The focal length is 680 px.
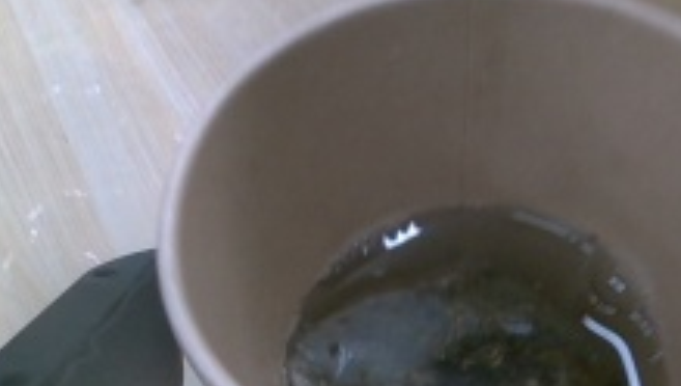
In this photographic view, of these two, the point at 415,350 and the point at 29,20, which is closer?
the point at 415,350

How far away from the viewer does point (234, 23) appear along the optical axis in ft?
0.799

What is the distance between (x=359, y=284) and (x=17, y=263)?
0.123 m

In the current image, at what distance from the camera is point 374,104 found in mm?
108

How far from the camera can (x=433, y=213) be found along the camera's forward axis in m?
0.106

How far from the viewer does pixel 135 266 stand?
3.41 inches

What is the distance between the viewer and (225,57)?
9.08 inches

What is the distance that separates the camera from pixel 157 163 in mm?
202

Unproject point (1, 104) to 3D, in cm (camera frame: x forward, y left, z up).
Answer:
(23.0, 11.1, 2.9)

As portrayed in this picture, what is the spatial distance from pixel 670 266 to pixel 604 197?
0.013 m

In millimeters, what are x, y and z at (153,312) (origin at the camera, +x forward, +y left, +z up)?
(85, 23, -15)

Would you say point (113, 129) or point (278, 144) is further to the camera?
point (113, 129)

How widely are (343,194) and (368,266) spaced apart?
0.012m

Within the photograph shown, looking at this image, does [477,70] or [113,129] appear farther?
[113,129]

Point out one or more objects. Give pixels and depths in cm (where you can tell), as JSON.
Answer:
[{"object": "brown paper cup", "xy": [495, 275], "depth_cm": 9.8}, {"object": "soggy tea bag", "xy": [449, 368]}]

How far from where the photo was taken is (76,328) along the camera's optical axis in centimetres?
7.4

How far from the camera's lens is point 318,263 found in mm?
98
